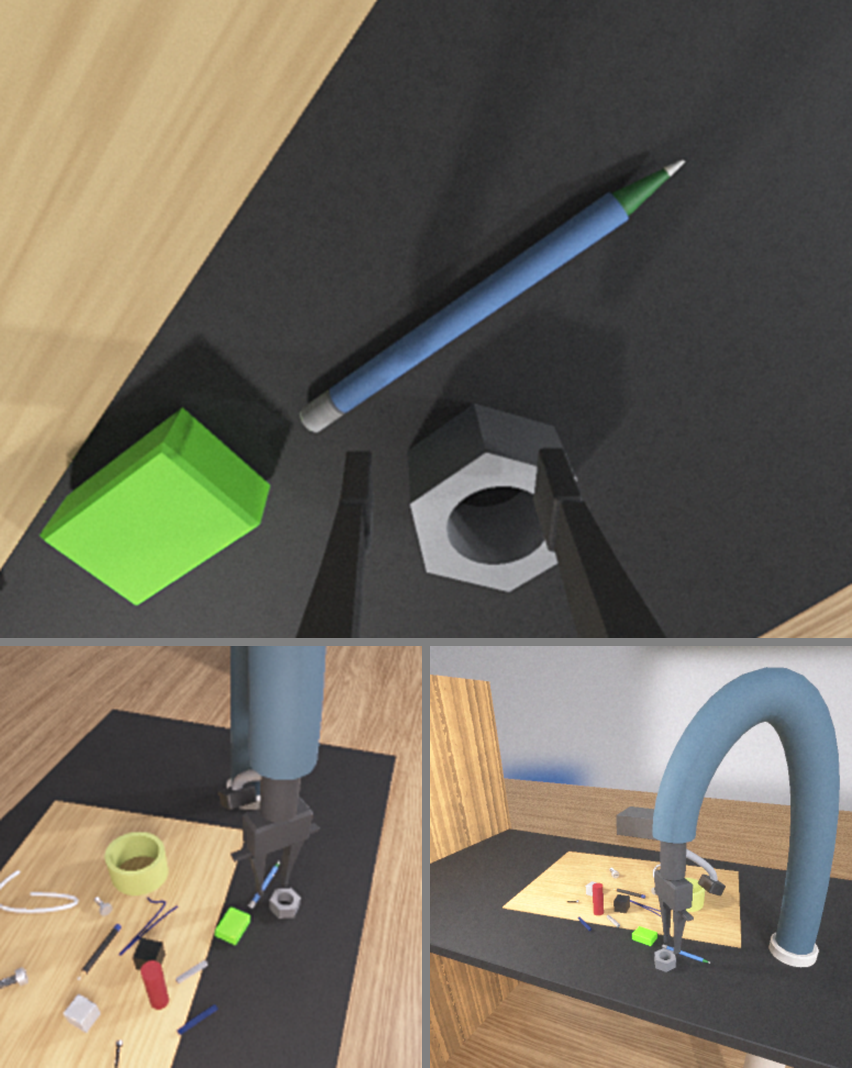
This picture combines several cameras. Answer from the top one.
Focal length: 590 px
From where the picture was taken, the nut at <468, 467> is about 5.3 inches away.
The distance from the camera to pixel <159, 112> is 4.5 inches.
In the comparison between pixel <792, 392> and the pen at <484, 299>, the closer to the camera is the pen at <484, 299>.
From the lens, pixel <626, 560> is about 7.0 inches away.
The block at <158, 508> lies at roughly 5.4 inches from the camera.
Looking through the camera, pixel <738, 49> is about 4.7 inches away.
Along the camera's viewing axis, pixel <488, 123> is 4.8 inches out.
